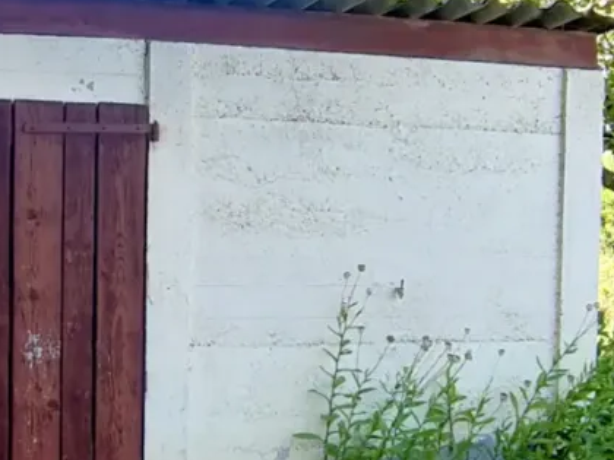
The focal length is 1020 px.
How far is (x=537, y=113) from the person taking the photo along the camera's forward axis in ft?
19.7

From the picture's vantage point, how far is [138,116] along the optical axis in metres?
4.84

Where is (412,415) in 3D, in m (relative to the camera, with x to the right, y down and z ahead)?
(0.54, 0.98, 5.50)

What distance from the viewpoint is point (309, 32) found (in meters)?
5.30

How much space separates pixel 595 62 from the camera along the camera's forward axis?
20.5 feet

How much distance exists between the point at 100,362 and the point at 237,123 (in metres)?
1.38

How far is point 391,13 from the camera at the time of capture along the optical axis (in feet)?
18.0

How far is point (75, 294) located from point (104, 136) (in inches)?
29.9

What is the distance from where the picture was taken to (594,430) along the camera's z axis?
19.7 feet

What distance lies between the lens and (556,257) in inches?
240

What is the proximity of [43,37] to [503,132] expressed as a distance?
8.57 feet

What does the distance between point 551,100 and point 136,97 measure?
2.46m

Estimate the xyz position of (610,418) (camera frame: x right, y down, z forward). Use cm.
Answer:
(171, 110, 624)

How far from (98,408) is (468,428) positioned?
210 centimetres

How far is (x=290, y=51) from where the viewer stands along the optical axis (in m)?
5.27

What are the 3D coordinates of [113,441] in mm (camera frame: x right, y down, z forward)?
(-921, 1013, 4749)

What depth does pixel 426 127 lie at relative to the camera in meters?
5.66

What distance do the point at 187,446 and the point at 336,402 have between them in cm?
86
